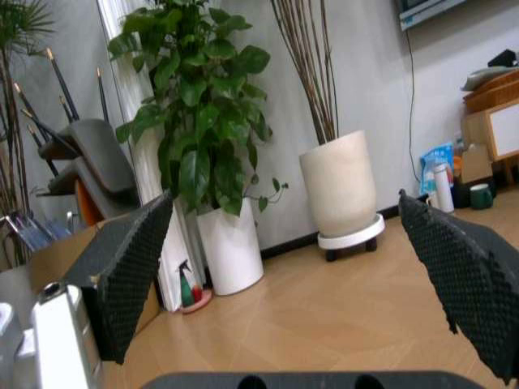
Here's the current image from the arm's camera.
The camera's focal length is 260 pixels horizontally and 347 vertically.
Question: Judging by the image, how wide do you think the white plant pot at (x=229, y=238) is in m?
Answer: 0.34

Question: distance camera the white plant pot at (x=229, y=238)
Give it in m.
Answer: 1.64

